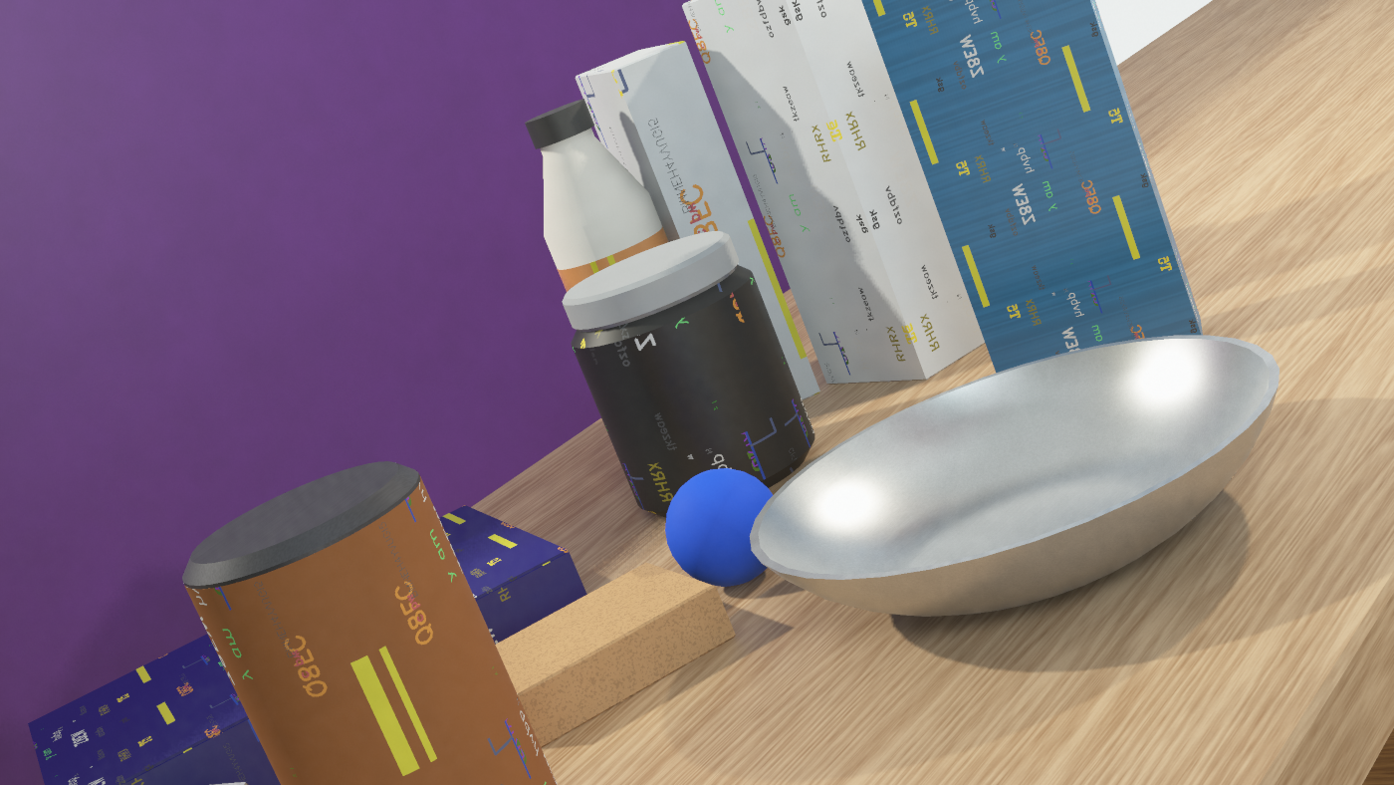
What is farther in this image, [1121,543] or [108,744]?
[108,744]

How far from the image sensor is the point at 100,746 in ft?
2.20

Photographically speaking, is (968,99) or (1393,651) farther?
(968,99)

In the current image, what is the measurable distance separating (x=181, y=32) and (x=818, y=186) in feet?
1.66

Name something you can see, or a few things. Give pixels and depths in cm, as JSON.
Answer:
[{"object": "box", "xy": [611, 647], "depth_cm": 60.2}, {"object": "jar", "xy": [687, 369], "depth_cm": 74.6}]

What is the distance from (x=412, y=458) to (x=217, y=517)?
0.16 meters

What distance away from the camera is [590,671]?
599 millimetres

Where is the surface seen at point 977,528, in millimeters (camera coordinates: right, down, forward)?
(95, 46, 620)

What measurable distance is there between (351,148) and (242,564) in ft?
2.67

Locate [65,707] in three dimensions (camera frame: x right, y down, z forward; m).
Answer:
(-0.255, 0.127, 0.740)

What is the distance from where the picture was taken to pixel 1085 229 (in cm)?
72.3

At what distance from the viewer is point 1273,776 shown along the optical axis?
417mm

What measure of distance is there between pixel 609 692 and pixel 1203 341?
22.9 cm

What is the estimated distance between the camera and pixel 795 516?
24.59 inches

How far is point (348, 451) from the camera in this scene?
119.4cm

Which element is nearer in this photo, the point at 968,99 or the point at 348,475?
the point at 348,475

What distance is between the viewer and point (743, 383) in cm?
75.4

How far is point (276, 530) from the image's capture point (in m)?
0.46
